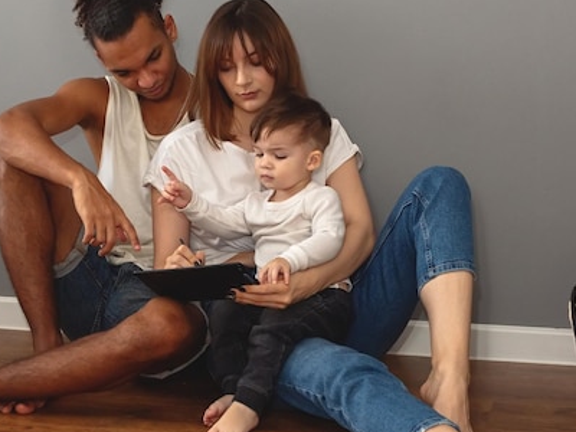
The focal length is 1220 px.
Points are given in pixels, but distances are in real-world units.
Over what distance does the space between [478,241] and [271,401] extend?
2.56 feet

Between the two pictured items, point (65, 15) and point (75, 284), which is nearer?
point (75, 284)

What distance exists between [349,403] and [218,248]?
1.74 feet

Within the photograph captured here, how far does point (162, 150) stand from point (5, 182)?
342 mm

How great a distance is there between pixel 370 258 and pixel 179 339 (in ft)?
1.41

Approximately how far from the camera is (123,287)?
2.52m

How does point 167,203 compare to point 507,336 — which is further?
point 507,336

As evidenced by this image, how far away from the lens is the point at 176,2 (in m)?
2.98

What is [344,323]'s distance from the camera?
7.83 ft

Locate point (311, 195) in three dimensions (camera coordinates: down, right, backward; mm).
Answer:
(-40, 46, -2358)

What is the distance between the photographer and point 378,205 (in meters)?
2.96

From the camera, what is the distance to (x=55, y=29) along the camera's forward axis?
3.08 m

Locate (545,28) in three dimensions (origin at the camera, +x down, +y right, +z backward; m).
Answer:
(-0.43, 0.58, -2.80)

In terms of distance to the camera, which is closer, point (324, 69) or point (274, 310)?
point (274, 310)

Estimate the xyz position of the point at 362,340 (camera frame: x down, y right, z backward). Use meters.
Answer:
(0.25, 0.15, -2.45)

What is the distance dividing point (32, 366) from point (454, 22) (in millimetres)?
1257

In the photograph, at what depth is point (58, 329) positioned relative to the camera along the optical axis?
2578mm

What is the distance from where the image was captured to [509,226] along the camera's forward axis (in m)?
2.89

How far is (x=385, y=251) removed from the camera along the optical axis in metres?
2.42

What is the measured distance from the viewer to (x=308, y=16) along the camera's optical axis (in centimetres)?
291

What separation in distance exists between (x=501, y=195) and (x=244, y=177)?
0.73 m
